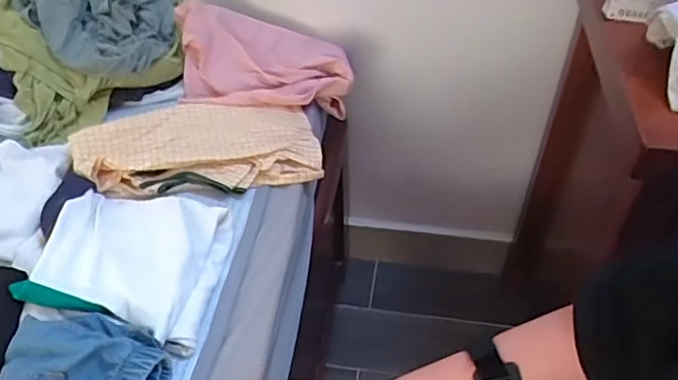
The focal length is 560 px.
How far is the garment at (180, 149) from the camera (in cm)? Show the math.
Edges: (71, 157), (319, 140)
True size ≈ 33.3 cm
Apparent size = sqrt((319 - 71)^2 + (157 - 140)^2) = 249 px
Depth = focal length * true size / apparent size = 560 * 33.3 / 249 = 74.9 cm
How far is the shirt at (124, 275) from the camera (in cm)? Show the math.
Edges: (61, 210), (216, 286)
True size ≈ 18.6 cm
Apparent size = sqrt((216 - 61)^2 + (286 - 210)^2) = 173 px
Depth = focal length * true size / apparent size = 560 * 18.6 / 173 = 60.2 cm
